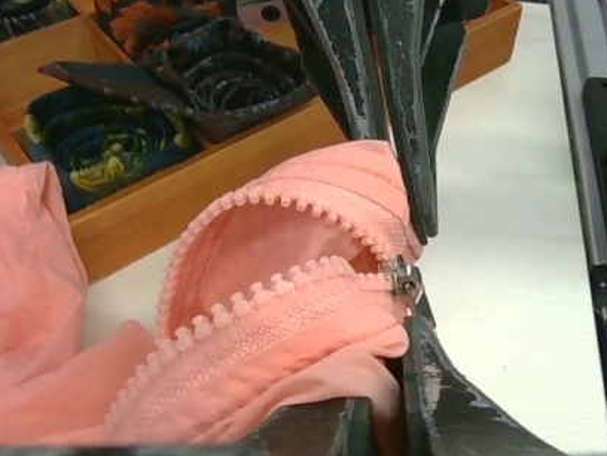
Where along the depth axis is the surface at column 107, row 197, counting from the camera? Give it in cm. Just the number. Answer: 34.8
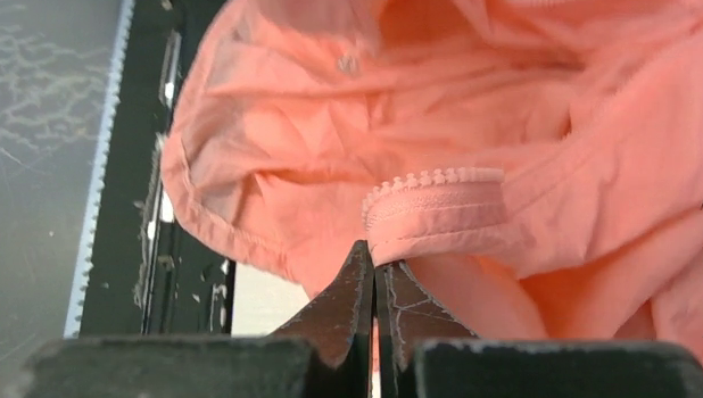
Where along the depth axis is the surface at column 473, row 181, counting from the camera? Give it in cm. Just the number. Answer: 12.9
